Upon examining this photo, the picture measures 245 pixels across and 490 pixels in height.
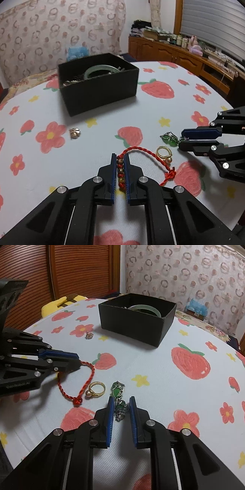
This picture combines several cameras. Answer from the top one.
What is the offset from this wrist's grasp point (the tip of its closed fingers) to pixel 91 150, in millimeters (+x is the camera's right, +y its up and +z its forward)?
(-36, 6, 10)

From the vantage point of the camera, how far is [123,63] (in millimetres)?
213

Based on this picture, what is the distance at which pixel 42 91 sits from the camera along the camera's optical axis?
237mm

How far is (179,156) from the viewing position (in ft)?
0.444

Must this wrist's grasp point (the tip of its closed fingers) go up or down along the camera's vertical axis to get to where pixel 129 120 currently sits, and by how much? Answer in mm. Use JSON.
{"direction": "up", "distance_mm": 44}

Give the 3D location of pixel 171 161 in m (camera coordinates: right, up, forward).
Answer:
(0.060, -0.047, 0.127)

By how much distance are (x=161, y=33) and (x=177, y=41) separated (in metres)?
0.294

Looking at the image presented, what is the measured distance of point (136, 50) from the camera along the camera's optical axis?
182.6 cm

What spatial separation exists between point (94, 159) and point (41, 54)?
6.899 feet

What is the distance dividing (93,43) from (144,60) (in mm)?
944

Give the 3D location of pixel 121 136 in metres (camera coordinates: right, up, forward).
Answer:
(-0.002, -0.019, 0.155)

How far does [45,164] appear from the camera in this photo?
0.119 metres

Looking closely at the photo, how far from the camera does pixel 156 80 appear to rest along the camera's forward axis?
272 millimetres

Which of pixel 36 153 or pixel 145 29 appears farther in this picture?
pixel 145 29

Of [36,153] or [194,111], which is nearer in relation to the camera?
[36,153]

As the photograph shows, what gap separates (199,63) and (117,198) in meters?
1.382

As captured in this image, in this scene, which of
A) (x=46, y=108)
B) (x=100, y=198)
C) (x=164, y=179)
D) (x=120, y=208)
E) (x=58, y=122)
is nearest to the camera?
(x=100, y=198)

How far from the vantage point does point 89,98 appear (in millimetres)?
171

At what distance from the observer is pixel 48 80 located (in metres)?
0.921

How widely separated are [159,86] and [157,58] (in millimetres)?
1556

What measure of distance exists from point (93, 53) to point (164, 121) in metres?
2.095

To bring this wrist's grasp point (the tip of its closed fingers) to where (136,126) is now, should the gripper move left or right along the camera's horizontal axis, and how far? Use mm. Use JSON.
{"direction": "right", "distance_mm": 24}

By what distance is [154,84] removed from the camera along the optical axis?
0.257 m

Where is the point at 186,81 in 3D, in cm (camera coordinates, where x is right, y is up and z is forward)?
(18.6, 12.1, 28.9)

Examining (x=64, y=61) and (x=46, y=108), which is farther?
(x=64, y=61)

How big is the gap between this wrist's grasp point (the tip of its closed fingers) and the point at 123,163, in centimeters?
0.9

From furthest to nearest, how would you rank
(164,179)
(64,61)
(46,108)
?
(64,61) → (46,108) → (164,179)
